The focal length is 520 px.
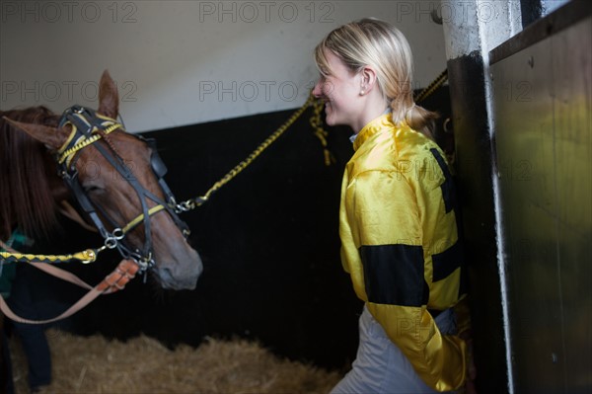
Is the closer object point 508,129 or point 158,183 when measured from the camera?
point 508,129

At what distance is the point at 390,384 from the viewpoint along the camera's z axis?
1.39 meters

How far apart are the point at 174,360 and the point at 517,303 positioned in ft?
7.83

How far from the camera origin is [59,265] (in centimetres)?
353

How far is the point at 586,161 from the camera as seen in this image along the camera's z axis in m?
0.76

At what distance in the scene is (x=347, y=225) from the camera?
51.4 inches

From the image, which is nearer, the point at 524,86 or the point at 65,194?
the point at 524,86

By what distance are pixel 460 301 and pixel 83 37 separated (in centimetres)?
285

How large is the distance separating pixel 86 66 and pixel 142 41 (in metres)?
0.49

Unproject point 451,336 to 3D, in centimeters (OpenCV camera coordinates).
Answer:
(43, 38, 143)

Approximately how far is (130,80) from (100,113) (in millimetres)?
905

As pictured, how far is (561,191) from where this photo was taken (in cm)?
88

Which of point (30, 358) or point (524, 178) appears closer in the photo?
point (524, 178)

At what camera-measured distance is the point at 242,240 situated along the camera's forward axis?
2910 mm

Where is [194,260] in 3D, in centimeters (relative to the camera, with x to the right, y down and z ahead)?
(-42, 26, 215)

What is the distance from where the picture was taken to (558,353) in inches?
37.8

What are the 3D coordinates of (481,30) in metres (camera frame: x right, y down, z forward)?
(0.46, -0.42, 1.30)

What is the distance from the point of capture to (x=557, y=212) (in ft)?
2.97

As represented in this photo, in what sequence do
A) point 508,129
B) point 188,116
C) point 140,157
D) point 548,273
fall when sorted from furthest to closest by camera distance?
point 188,116, point 140,157, point 508,129, point 548,273

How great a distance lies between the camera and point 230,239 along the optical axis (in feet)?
9.66

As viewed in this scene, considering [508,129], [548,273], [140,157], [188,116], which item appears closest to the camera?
[548,273]

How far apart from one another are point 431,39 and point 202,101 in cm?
132

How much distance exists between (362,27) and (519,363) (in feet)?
3.09
